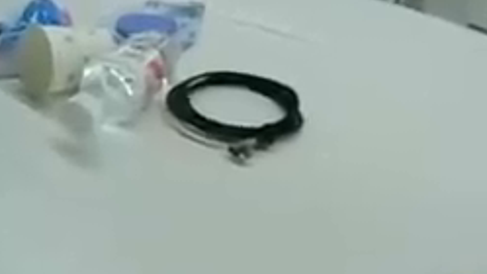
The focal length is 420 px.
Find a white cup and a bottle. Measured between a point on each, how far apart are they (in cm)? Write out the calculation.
White cup: at (53, 53), depth ≈ 36.0 cm
Bottle: at (122, 83), depth ≈ 34.5 cm
Difference across the image ≈ 7.2 cm
Depth difference = 36.0 - 34.5 = 1.5 cm
Total distance = √(difference across the image² + depth difference²) = √(7.2² + 1.5²) = 7.4 cm
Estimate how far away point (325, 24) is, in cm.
73.8
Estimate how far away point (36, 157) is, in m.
0.31
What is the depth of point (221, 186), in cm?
30.0
